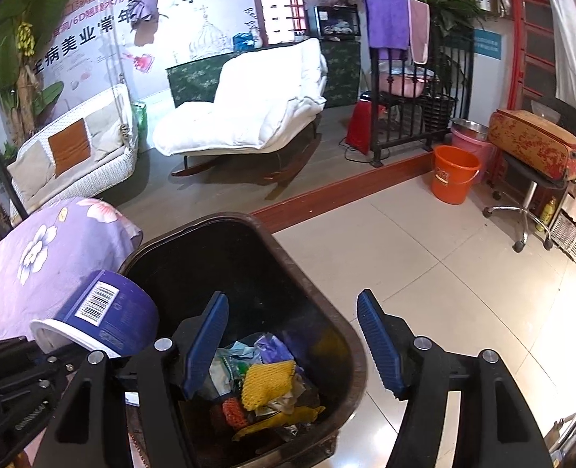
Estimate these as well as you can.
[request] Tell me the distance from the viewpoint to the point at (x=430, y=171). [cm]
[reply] 146.1
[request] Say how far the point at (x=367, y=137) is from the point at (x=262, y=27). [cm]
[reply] 176.1
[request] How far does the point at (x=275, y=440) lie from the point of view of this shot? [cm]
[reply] 30.3
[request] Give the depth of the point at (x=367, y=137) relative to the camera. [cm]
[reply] 133.3
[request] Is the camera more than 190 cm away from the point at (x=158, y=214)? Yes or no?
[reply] no
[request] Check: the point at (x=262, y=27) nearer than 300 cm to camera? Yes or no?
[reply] yes
